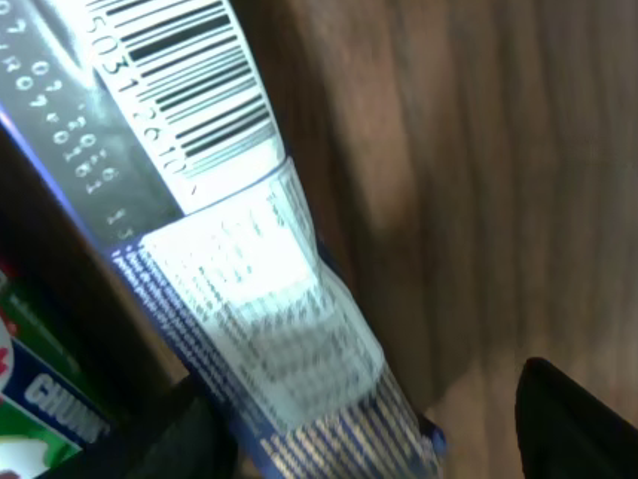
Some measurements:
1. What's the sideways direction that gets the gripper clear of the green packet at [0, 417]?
Right
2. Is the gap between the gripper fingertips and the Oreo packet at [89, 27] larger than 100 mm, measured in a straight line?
Nope
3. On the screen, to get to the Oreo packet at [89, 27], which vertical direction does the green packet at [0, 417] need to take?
Up
